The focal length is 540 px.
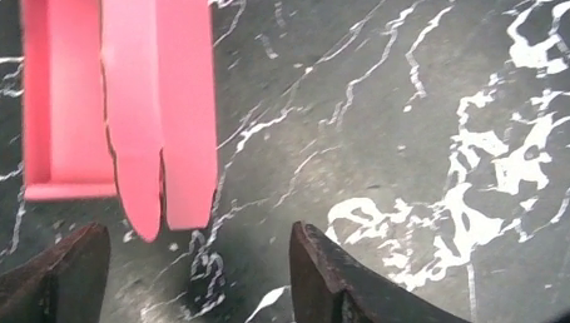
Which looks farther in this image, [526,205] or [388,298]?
[526,205]

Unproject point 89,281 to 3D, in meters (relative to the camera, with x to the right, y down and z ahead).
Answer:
(-0.046, 0.028, 0.123)

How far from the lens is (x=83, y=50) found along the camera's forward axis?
9.63 inches

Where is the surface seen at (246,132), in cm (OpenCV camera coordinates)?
(-1.8, -1.3, 24.8)

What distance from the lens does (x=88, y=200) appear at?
240 millimetres

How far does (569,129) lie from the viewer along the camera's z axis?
0.257m

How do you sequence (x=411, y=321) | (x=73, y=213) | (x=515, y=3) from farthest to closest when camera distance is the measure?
(x=515, y=3), (x=73, y=213), (x=411, y=321)

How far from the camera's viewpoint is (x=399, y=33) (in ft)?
0.844

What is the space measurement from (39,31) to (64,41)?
0.041 ft

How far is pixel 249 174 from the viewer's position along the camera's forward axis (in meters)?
0.246

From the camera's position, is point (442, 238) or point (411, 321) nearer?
point (411, 321)

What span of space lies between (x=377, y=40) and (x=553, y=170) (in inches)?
3.81

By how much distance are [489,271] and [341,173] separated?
0.077 metres

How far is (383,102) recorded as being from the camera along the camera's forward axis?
0.831 feet

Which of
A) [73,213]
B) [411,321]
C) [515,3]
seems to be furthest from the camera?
[515,3]

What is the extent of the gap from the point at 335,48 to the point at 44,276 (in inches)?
7.36

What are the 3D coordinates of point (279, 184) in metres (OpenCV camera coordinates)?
(-0.003, 0.010, 0.246)

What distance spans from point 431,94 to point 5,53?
0.200 metres

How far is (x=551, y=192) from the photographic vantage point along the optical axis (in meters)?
0.253

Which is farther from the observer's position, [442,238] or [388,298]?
[442,238]

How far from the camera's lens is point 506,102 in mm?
257

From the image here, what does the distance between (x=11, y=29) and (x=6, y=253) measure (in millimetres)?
106

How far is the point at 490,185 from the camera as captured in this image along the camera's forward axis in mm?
252
